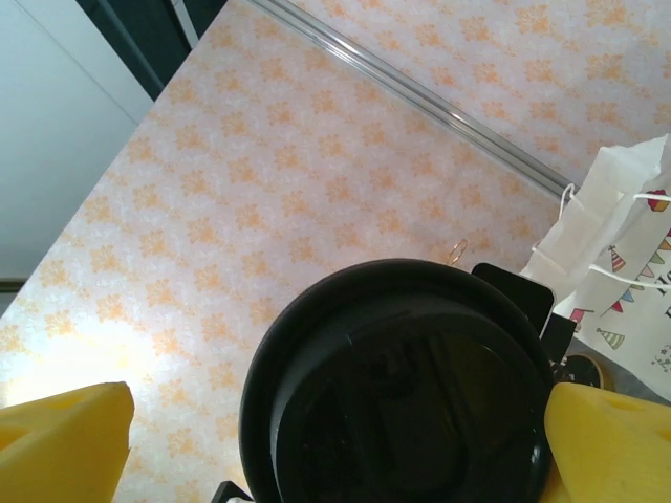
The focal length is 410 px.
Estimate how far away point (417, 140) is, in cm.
85.8
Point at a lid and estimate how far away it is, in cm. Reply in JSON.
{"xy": [404, 388], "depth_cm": 9.5}
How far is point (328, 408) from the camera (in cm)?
9.3
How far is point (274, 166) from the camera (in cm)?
81.9
